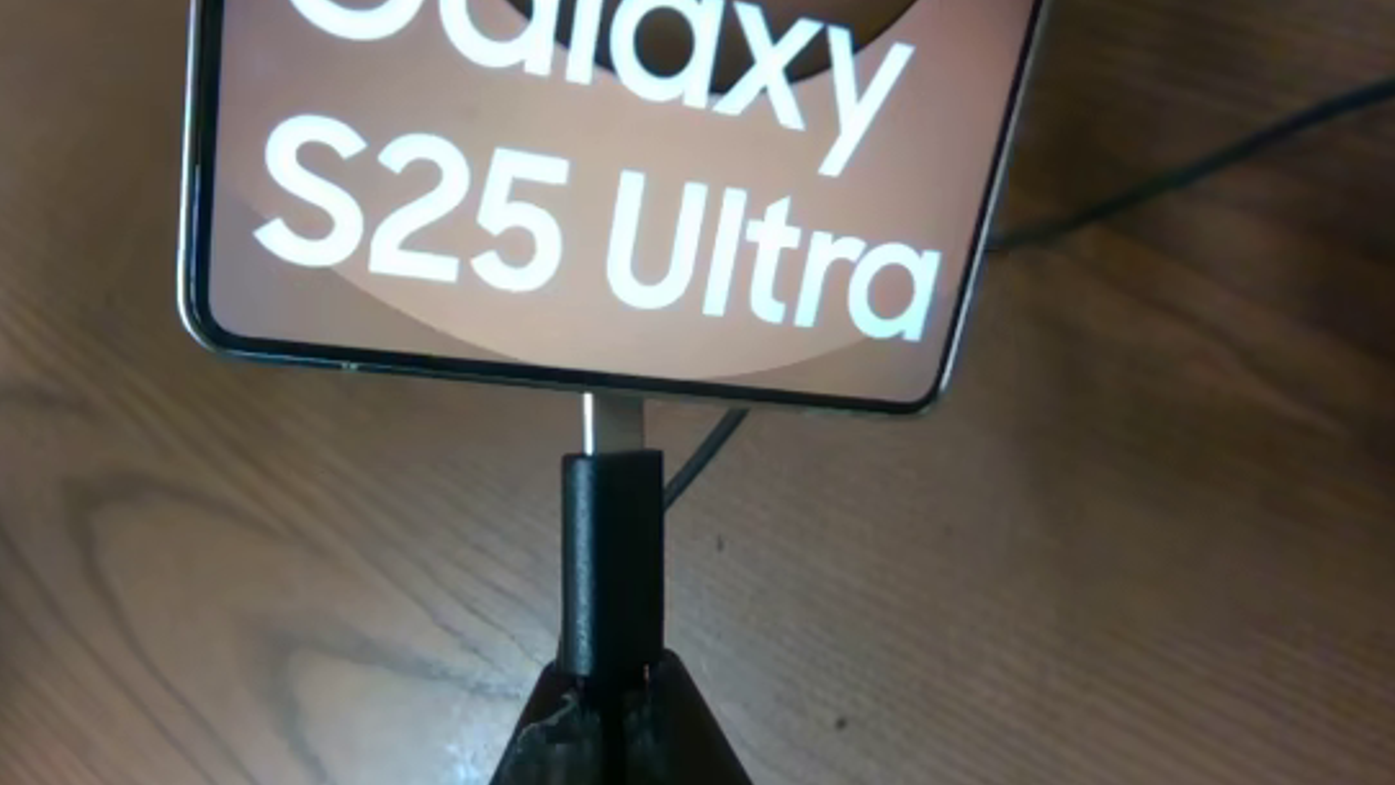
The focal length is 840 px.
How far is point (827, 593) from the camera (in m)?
0.255
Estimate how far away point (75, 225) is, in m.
0.369
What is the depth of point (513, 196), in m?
0.071
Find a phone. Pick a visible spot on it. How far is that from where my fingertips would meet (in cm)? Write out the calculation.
Where the fingertips would meet: at (587, 727), depth ≈ 9.5 cm
Phone: at (582, 176), depth ≈ 7.1 cm
Ahead = object depth - fingertip depth = 7.1 - 9.5 = -2.4 cm
Right of the fingertips ≈ 0.0 cm
Down from the fingertips ≈ -5.6 cm
Straight-line distance = √(ahead² + right² + down²) = √((-2.4)² + 0.0² + (-5.6)²) = 6.1 cm
